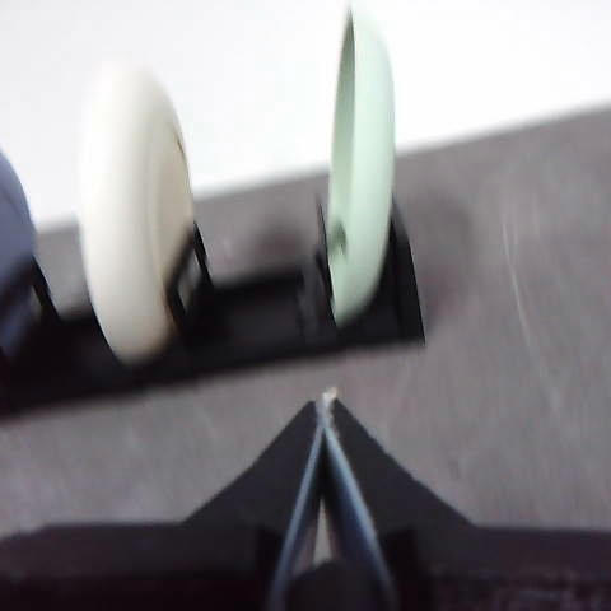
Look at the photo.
- the rack seen at (228, 320) lateral offset from jaws: 8.0 cm to the left
- the rack seen at (228, 320) forward separation from the gripper tips along the approach axis: 32.3 cm
